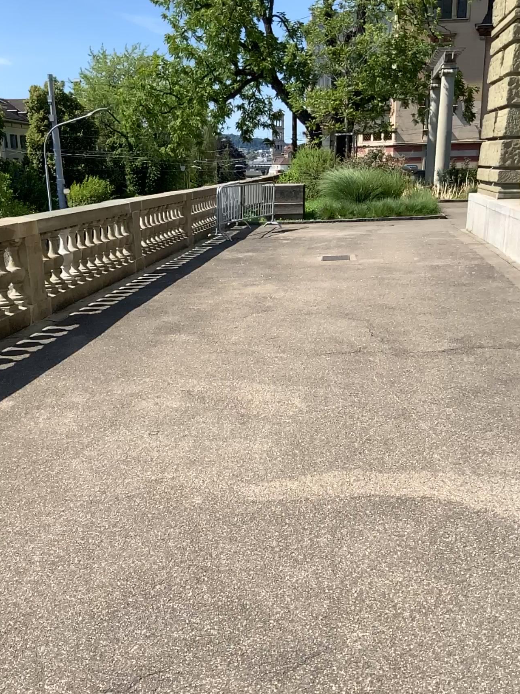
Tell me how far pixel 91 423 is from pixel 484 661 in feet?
9.19

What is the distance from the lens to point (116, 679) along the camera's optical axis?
2.02 metres

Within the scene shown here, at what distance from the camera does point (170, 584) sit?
247 centimetres

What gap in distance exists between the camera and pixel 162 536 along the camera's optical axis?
9.17 ft

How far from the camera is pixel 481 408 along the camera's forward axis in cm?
398

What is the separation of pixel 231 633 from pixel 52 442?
2080 mm

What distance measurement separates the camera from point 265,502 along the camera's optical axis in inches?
120

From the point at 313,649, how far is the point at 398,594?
0.41m

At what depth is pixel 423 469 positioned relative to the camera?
3.30 metres

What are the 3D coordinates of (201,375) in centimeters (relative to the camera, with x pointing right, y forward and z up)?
(-45, 494, -22)

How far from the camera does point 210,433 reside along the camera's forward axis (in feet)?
12.8

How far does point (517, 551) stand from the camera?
2.56m

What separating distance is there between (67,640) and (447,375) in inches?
124

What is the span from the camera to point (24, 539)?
284 cm

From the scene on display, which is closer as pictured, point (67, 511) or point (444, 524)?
point (444, 524)

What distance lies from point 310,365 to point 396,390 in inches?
31.0

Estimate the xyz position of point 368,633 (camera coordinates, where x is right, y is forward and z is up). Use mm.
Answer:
(360, 2164, -950)

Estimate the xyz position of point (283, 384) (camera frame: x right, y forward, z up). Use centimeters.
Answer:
(17, 460, -26)

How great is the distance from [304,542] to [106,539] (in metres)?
0.85
